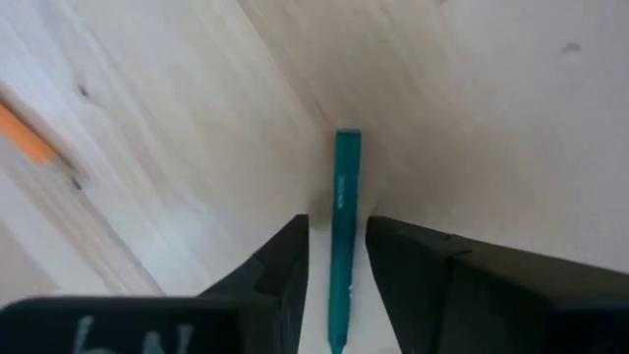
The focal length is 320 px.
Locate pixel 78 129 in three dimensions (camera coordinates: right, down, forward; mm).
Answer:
(-82, -16, 111)

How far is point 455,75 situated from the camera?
8.7 centimetres

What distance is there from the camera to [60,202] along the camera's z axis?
0.121 meters

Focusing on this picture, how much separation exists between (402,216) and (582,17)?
6.9cm

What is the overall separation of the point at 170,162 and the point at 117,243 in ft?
0.141

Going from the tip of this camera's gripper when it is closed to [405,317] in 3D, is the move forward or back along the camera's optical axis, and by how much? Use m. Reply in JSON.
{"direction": "back", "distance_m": 0.027}

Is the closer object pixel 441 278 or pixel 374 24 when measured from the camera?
pixel 441 278

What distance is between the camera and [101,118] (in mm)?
108

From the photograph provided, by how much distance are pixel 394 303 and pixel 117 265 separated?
0.351 feet

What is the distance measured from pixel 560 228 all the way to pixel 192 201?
0.386 feet

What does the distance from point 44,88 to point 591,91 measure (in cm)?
16.7

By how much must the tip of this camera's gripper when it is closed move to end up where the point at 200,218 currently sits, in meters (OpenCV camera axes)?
(-0.051, -0.003, 0.004)

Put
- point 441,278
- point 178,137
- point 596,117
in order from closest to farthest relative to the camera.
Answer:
point 441,278
point 596,117
point 178,137

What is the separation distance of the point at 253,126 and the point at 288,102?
1.4cm

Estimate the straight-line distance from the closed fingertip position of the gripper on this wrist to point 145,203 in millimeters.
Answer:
72

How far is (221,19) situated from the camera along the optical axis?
3.65 inches

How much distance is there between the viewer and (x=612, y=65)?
81mm

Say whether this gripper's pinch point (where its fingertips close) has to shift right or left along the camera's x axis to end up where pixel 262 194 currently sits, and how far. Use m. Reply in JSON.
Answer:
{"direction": "left", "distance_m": 0.028}

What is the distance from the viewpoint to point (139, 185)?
113 millimetres

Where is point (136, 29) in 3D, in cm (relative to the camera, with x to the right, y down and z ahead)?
(-5.5, -4.5, 9.7)

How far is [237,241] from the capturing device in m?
0.114

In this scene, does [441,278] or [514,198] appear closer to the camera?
[441,278]

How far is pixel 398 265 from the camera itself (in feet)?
0.278

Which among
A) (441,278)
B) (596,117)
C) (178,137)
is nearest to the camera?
(441,278)

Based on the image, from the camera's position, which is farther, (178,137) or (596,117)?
(178,137)

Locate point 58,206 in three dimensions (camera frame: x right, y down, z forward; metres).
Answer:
(-0.098, 0.012, 0.122)

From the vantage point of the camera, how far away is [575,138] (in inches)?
3.42
